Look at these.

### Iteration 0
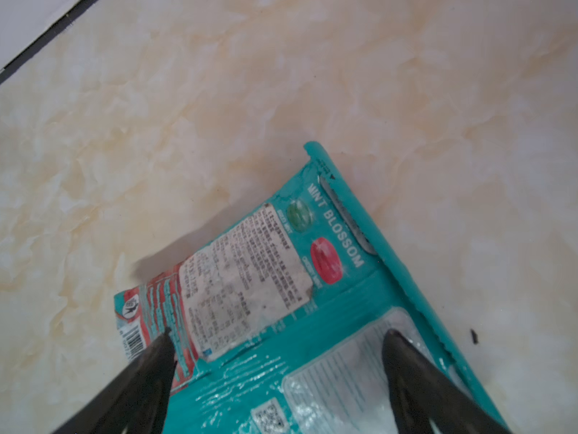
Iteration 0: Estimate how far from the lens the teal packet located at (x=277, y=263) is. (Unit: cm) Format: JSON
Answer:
{"estimate_cm": 11.4}

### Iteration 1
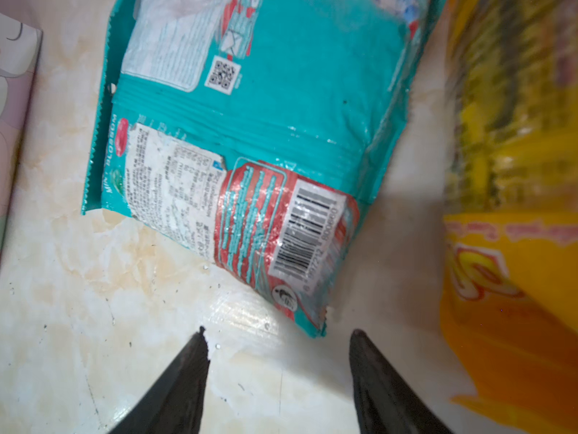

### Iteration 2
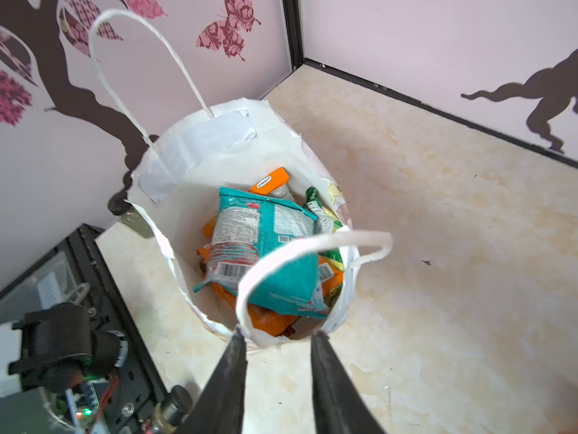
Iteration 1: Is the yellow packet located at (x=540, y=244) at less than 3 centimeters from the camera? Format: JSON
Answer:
{"estimate": false}
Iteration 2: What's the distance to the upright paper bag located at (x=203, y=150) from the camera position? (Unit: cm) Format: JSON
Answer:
{"estimate_cm": 28.4}
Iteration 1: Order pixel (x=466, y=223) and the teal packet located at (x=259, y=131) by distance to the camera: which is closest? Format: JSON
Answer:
{"estimate": "pixel (x=466, y=223)"}
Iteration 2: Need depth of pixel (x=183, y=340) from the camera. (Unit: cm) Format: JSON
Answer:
{"estimate_cm": 40.3}
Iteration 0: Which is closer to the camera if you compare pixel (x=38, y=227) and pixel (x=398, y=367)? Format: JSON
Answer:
{"estimate": "pixel (x=398, y=367)"}
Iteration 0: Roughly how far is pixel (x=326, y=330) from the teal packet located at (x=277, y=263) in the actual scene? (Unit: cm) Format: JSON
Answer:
{"estimate_cm": 3.3}
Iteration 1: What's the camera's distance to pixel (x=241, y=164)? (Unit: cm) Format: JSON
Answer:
{"estimate_cm": 8.9}
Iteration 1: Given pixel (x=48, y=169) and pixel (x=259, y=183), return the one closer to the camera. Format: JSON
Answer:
{"estimate": "pixel (x=259, y=183)"}
